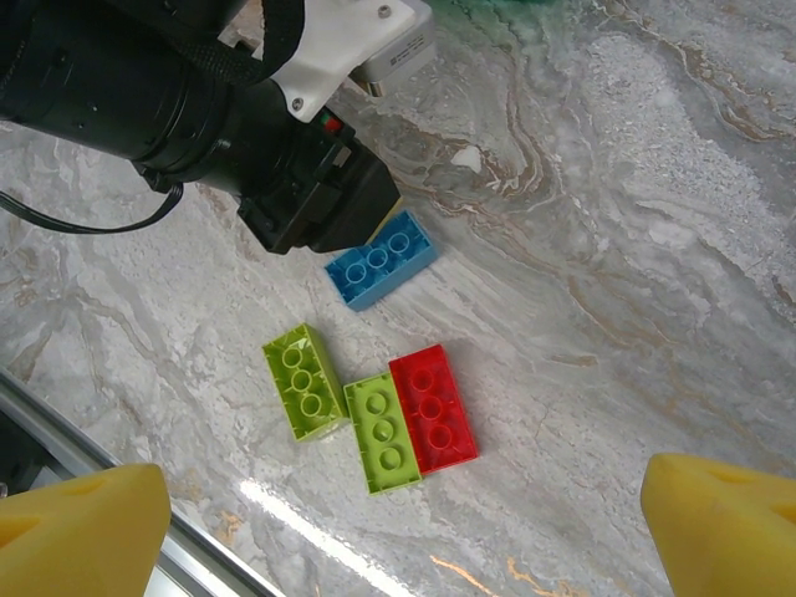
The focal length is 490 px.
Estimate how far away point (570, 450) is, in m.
0.26
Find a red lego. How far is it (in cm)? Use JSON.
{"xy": [433, 408], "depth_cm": 26.8}
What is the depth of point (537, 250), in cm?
29.6
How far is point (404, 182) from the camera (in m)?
0.33
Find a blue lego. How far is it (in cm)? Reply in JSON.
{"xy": [379, 259], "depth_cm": 29.6}
